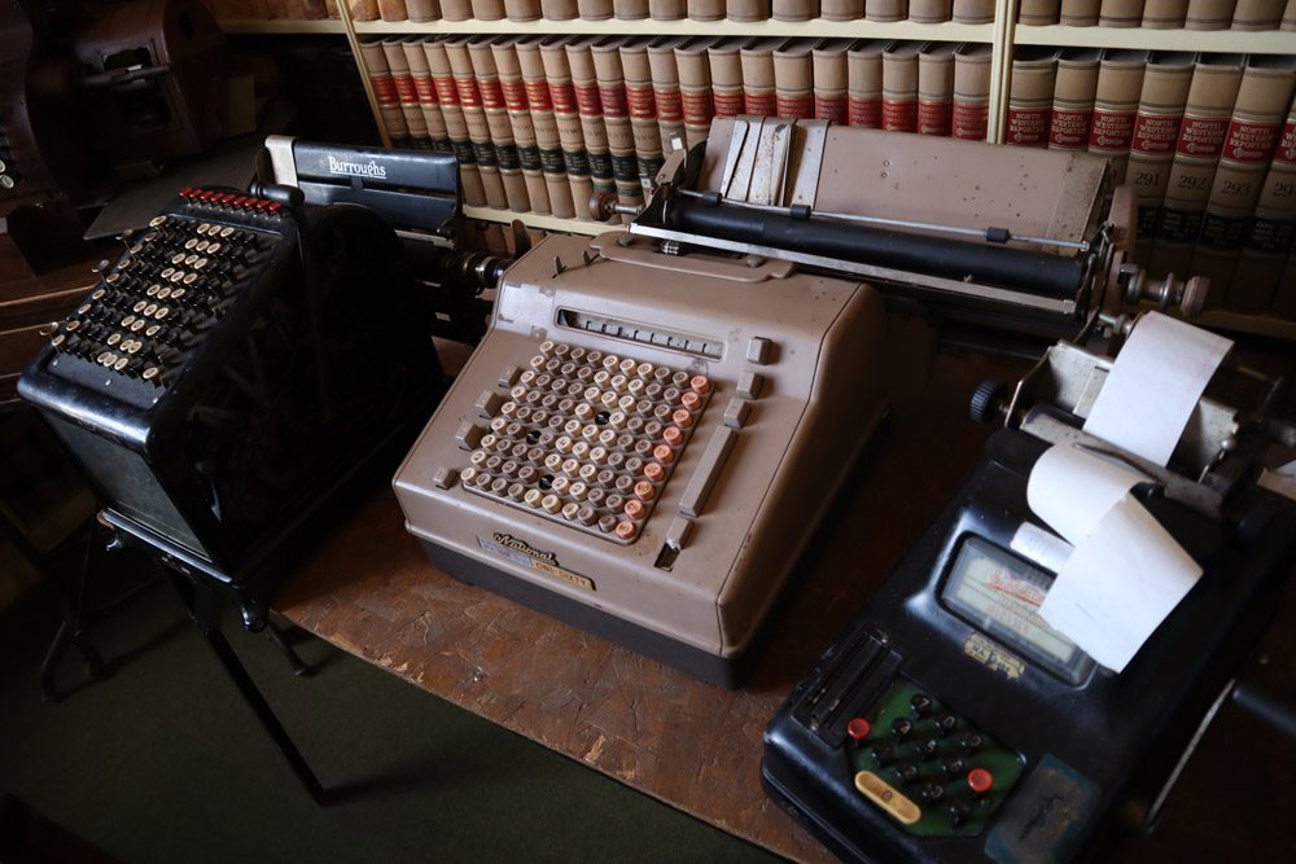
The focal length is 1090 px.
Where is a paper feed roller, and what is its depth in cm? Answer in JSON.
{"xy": [907, 215], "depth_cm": 86.3}
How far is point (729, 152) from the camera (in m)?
0.931
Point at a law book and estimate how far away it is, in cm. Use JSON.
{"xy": [1195, 161], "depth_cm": 108.8}
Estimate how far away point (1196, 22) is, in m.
1.011
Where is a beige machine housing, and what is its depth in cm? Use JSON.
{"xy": [748, 421], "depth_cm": 78.2}
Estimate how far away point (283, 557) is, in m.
0.923
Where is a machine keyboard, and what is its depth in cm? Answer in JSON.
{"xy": [583, 438], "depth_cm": 81.7}
